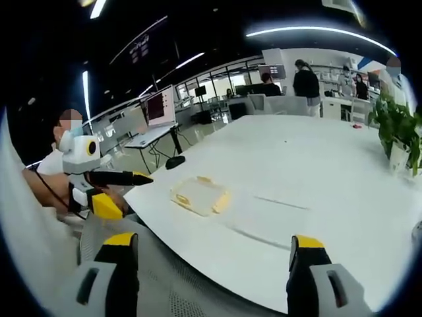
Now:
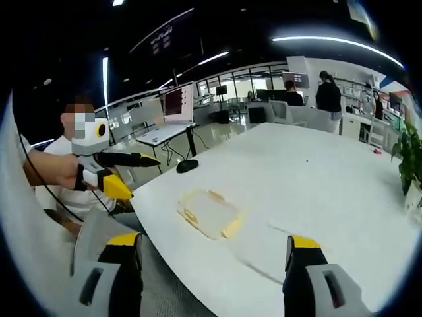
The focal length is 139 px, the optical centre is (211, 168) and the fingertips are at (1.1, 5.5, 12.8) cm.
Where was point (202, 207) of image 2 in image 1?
[193, 192]
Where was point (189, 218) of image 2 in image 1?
[182, 202]
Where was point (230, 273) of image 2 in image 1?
[225, 242]
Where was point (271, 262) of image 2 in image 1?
[263, 227]
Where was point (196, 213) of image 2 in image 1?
[188, 196]
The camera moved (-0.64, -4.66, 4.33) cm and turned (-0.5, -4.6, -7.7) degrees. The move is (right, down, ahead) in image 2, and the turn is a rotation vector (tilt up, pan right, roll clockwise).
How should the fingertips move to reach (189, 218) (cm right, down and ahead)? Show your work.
In image 1: (182, 202)
Lens distortion: too large to triangulate
Estimated depth ≈ 33.6 cm
Right of the camera ≈ -5.6 cm
Down from the camera ≈ 12.9 cm
From the fingertips = (right, down, depth) - fingertips = (-5.6, 12.9, 33.6) - (1.1, 5.5, 12.8) = (-6.7, 7.4, 20.8) cm
Would closing now pinch that exact spot? no
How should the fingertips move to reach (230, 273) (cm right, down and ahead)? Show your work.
In image 1: (225, 242)
Lens distortion: too large to triangulate
Estimated depth ≈ 20.4 cm
Right of the camera ≈ 3.5 cm
Down from the camera ≈ 19.7 cm
From the fingertips = (right, down, depth) - fingertips = (3.5, 19.7, 20.4) - (1.1, 5.5, 12.8) = (2.4, 14.2, 7.6) cm
Would closing now pinch that exact spot? no
